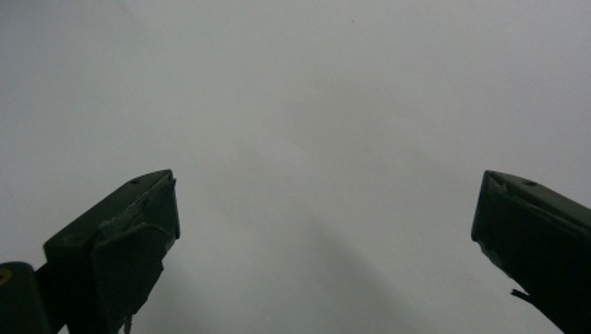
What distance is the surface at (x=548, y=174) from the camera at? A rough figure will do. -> Approx. 18 cm.
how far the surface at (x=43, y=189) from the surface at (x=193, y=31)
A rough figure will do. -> Approx. 15 cm.
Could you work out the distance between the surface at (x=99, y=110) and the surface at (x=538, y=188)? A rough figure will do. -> Approx. 23 cm.
